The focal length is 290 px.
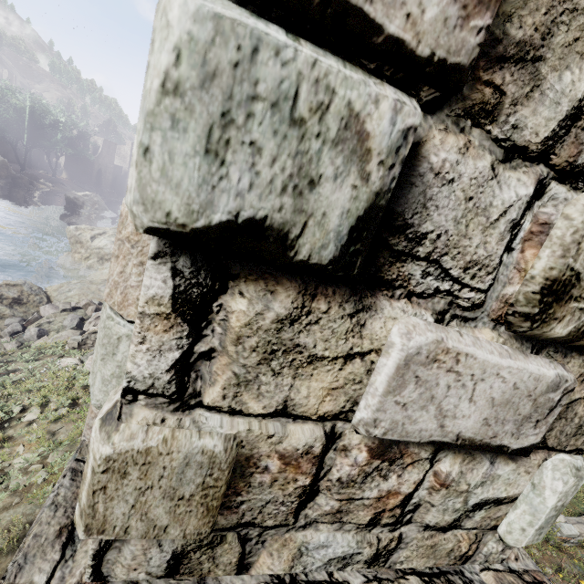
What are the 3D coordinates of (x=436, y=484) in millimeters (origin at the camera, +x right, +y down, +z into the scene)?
(754, 1006, 1522)

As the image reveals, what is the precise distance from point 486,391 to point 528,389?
0.76ft

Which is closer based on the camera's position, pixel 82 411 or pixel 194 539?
pixel 194 539

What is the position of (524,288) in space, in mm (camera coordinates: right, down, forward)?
(946, -13, 1189)

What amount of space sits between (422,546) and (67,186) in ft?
224

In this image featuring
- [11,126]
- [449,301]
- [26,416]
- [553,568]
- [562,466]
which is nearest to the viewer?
[449,301]

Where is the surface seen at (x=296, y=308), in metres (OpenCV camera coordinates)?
(0.01, 0.06, 1.02)

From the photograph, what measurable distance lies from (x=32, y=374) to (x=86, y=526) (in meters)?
6.90

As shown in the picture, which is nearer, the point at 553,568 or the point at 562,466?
the point at 562,466

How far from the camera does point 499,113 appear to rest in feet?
3.10

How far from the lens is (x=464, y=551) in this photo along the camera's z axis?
1.80 m

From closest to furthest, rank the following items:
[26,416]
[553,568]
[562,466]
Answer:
[562,466] → [553,568] → [26,416]

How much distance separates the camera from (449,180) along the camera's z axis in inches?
38.8

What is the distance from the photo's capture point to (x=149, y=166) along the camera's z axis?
0.71m

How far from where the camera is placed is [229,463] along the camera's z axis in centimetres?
114

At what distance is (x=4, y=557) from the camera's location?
3.07 m

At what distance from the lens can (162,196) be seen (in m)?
0.73

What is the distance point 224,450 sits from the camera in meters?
1.11

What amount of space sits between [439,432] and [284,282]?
0.99 m

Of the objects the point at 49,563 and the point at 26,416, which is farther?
the point at 26,416

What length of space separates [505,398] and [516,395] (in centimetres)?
6

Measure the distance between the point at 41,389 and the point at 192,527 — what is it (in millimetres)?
6080

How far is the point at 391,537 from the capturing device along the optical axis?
62.8 inches
